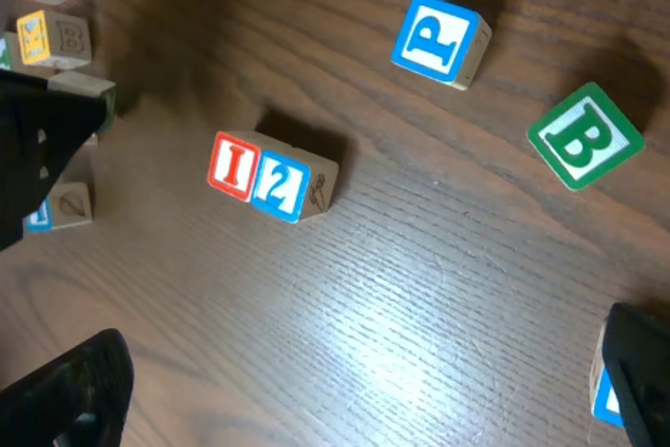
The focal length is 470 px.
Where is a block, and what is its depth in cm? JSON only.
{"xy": [584, 138], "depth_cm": 16.9}
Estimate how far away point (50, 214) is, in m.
0.314
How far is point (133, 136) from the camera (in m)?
0.312
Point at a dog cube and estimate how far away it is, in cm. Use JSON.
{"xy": [53, 33], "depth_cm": 29.8}
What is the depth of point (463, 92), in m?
0.215
